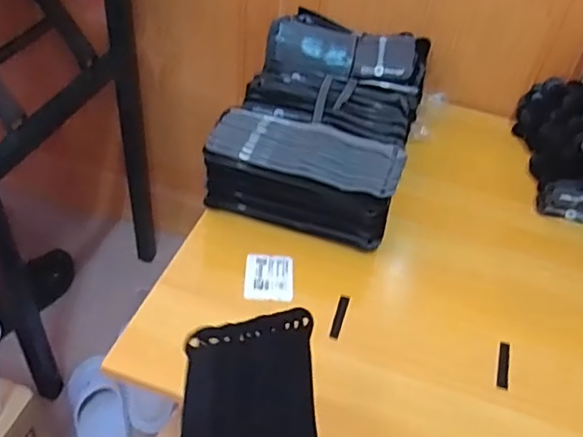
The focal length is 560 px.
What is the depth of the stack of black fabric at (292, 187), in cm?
61.9
